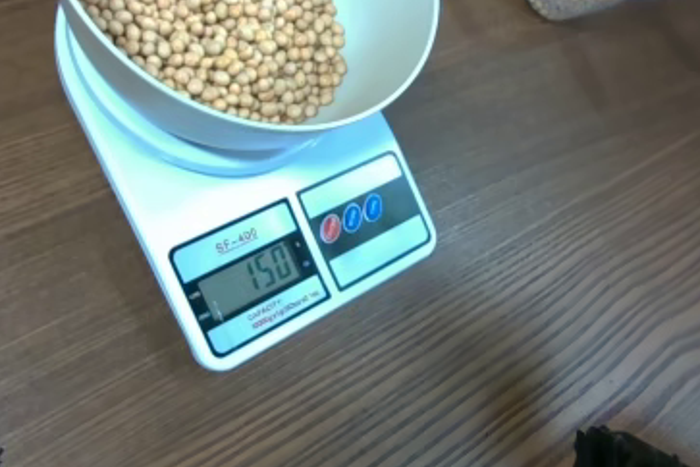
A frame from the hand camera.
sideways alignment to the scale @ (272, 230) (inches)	0.6 left
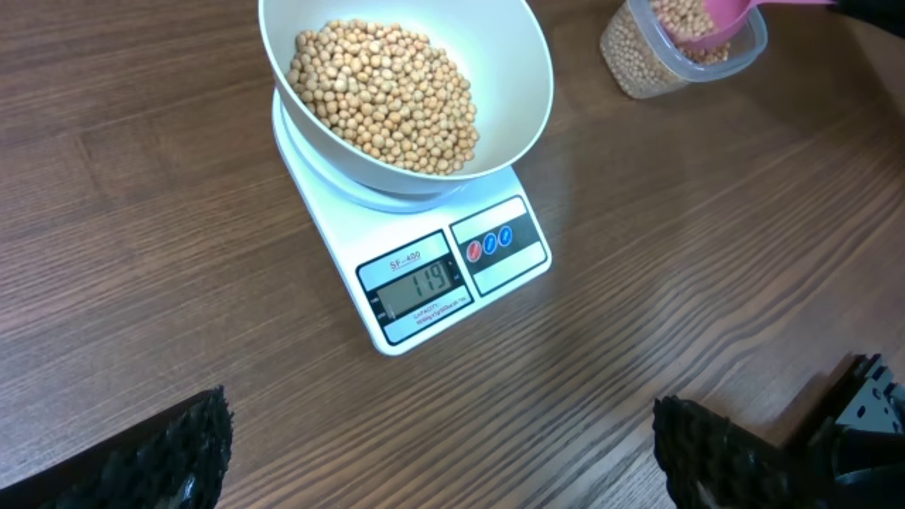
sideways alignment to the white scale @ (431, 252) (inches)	0.5 left
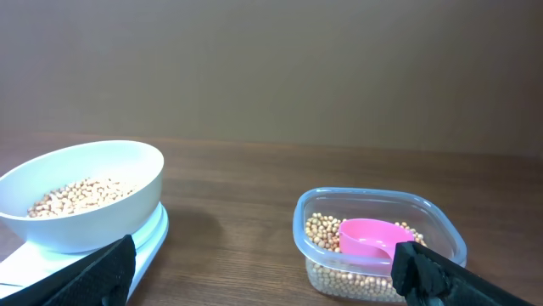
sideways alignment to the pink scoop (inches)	4.5 right
